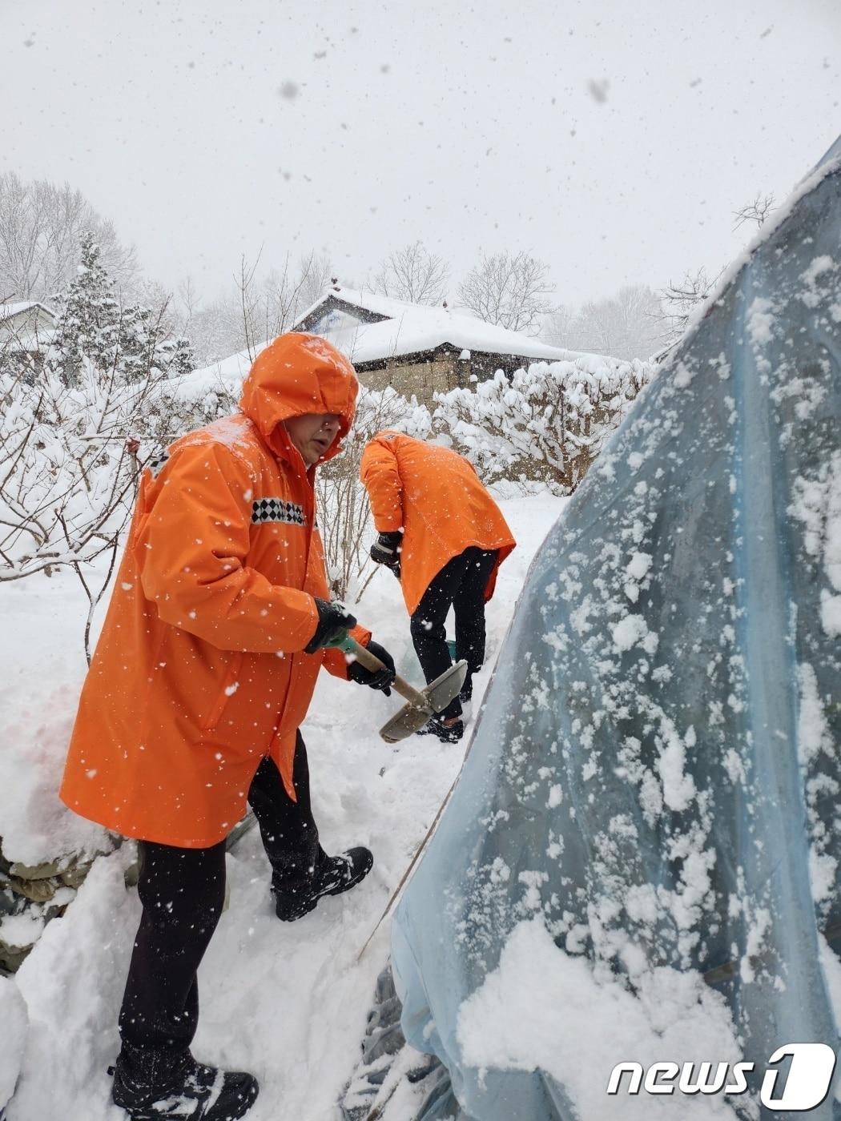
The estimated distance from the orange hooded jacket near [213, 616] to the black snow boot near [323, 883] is 0.98 m.
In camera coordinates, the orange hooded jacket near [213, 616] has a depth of 1.32 m.
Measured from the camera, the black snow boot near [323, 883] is 1.89 m away.
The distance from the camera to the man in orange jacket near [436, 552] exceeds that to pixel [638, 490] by 1.50 m.
